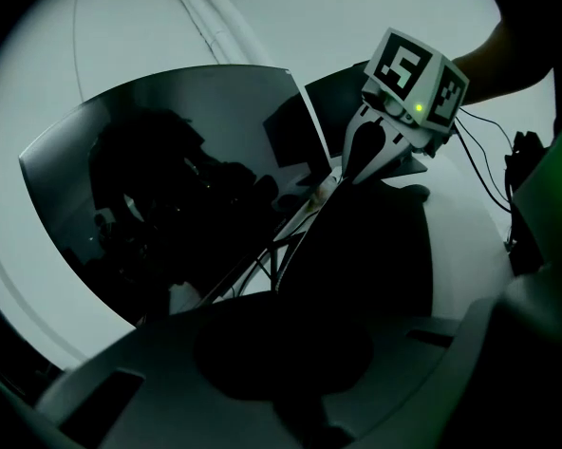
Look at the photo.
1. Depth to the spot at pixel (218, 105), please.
About 191 mm
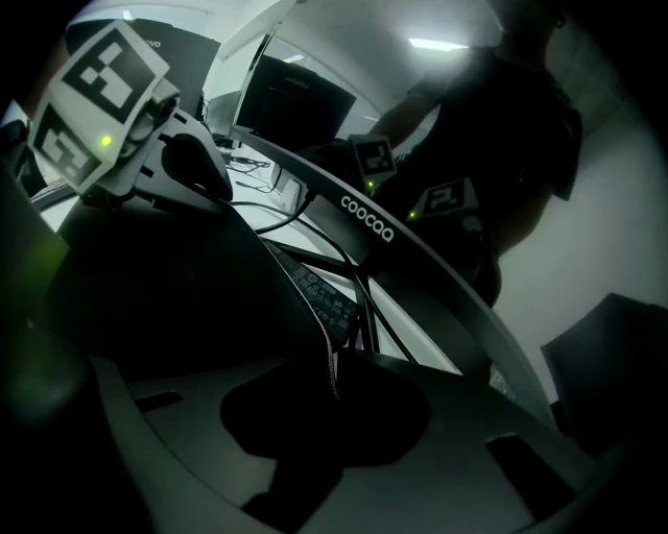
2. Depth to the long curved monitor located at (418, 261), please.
About 83 mm
